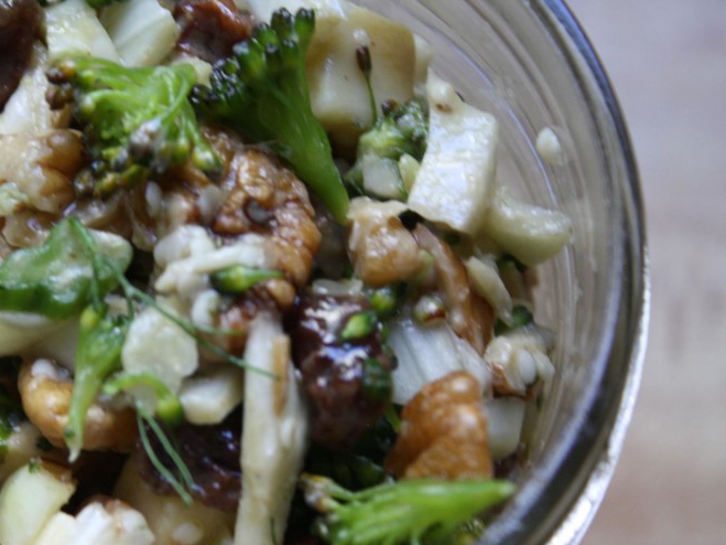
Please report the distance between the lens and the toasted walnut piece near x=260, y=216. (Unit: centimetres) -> 14.7
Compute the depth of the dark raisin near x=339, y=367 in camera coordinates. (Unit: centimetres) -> 13.8
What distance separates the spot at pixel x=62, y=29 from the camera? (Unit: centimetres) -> 15.8
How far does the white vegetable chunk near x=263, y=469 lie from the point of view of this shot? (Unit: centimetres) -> 13.9
